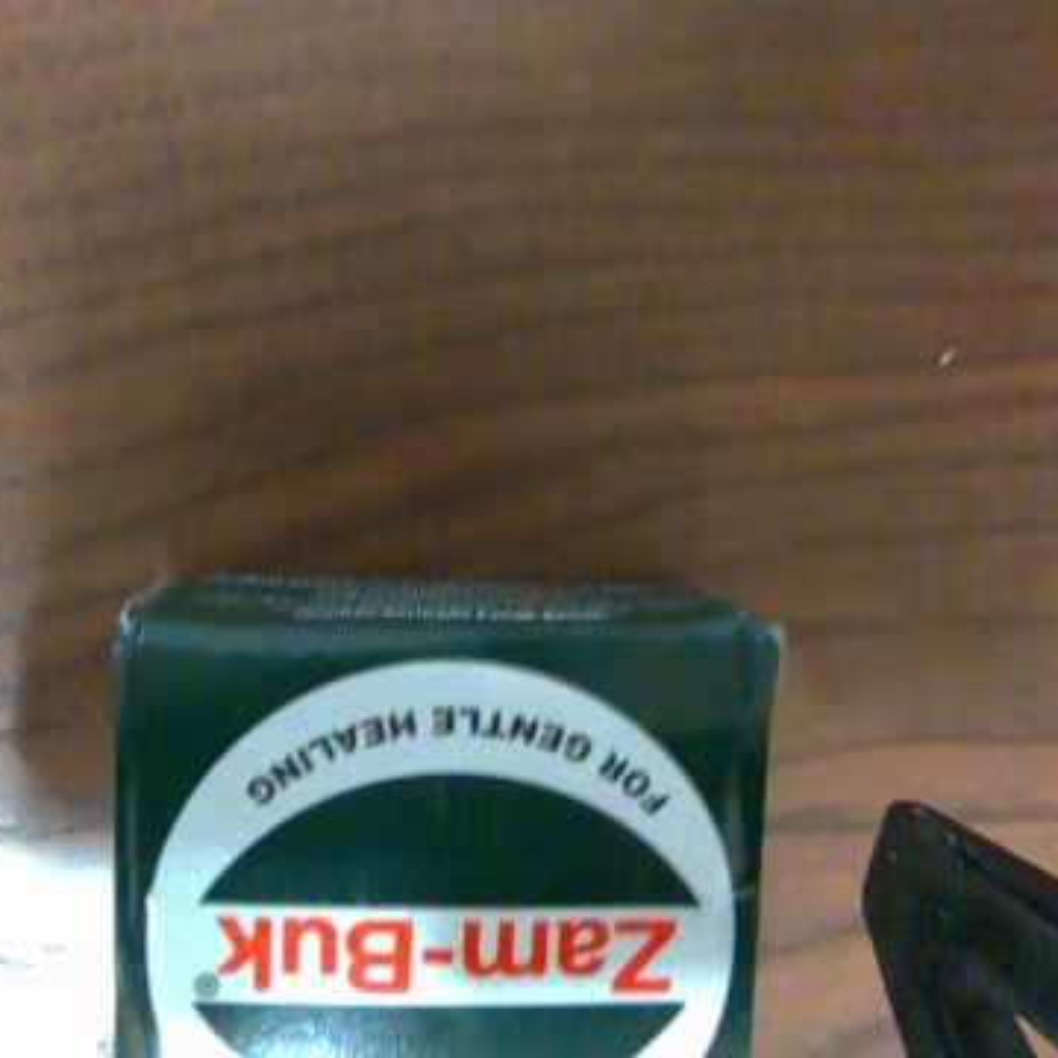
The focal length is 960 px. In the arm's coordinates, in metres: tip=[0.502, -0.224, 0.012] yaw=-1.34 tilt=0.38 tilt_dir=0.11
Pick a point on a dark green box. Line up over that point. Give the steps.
Dark green box: at (445, 765)
Spot straight below the gripper: (392, 875)
Gap right in the picture ≈ 0.004 m
Gap up in the picture ≈ 0.013 m
Picture right, in the arm's axes = (cos(yaw), sin(yaw)) = (cos(-1.34), sin(-1.34)) = (0.229, -0.973)
Picture up, in the arm's axes = (-sin(yaw), cos(yaw)) = (0.973, 0.229)
Move = gap right × picture right + gap up × picture up = 0.004 × (0.229, -0.973) + 0.013 × (0.973, 0.229) = (0.014, -0.001) m
Target = tip + move = (0.502, -0.224) + (0.014, -0.001) = (0.516, -0.225) m
Length of the move = √(0.014² + (-0.001)²) = 0.014 m
Lined up already (within 0.02 m)? 0.014 < 0.02, so yes
